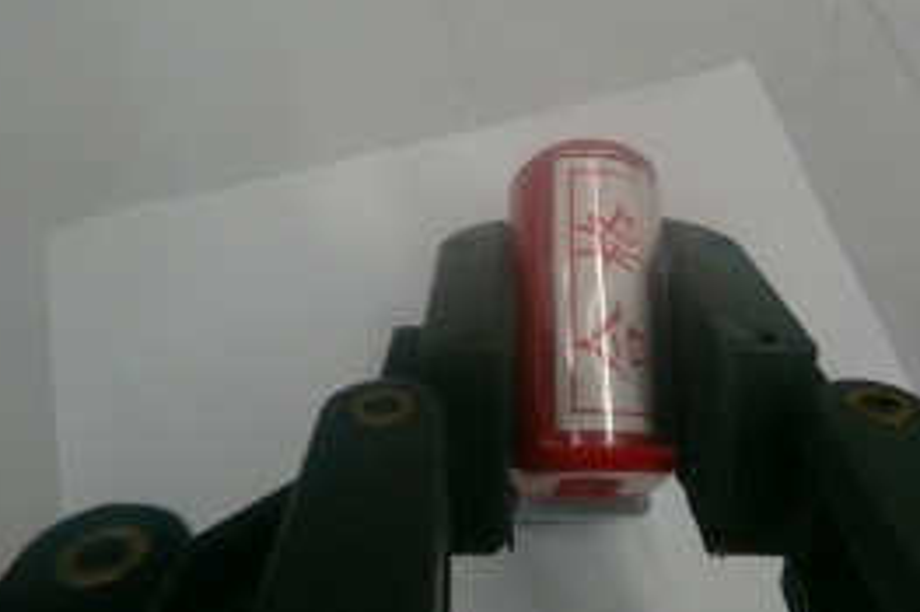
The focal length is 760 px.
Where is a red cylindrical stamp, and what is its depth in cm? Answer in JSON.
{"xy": [592, 452], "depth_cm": 8.4}
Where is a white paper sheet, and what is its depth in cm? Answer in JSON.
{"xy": [232, 295], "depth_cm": 14.0}
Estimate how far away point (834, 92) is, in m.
0.160
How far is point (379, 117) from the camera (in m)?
0.157
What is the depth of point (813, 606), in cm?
7.1
